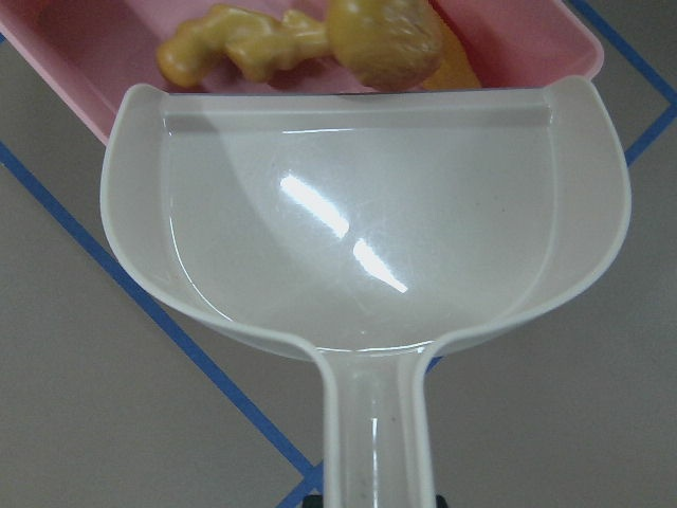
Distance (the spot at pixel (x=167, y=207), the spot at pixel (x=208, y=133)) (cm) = 4.5
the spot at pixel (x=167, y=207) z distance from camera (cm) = 23.1
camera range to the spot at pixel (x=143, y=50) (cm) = 36.2
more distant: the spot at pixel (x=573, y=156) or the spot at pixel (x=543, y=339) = spot at pixel (x=543, y=339)
